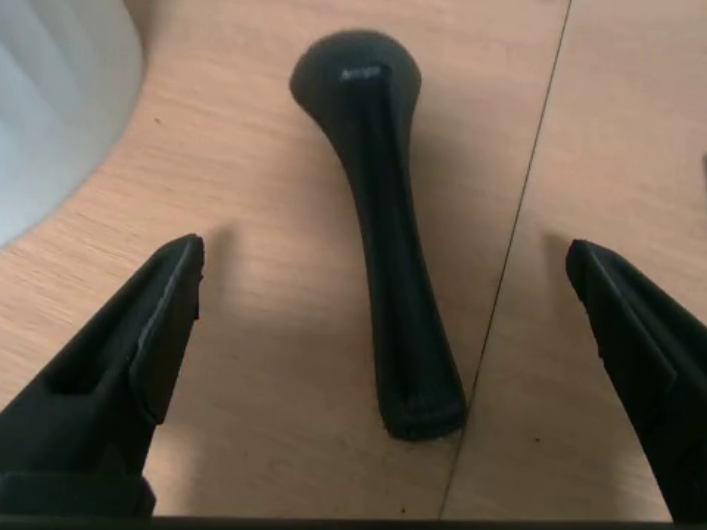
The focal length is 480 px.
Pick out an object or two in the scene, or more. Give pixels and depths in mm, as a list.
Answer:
- black utensil [385,252]: 149 mm

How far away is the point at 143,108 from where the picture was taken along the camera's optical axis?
0.637 feet

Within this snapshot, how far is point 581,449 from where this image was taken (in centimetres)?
13.8

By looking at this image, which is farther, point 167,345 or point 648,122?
point 648,122

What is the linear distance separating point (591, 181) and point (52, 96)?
182mm

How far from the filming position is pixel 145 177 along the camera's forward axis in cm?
18.3

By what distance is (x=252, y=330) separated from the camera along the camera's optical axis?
15.6 cm

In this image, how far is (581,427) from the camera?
0.459 feet

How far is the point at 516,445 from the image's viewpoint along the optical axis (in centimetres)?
13.9

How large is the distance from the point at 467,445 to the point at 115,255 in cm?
13.3

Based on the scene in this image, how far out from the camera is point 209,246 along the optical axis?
171 mm

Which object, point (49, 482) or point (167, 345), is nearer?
point (49, 482)

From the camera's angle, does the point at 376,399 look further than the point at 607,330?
Yes

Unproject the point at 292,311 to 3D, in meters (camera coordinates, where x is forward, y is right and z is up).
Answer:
(0.159, -0.020, -0.015)

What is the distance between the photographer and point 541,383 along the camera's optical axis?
0.15 meters

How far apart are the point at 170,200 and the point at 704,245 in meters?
0.18

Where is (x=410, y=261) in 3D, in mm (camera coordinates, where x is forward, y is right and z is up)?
(148, 17, 1)

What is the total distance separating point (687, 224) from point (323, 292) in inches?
4.88
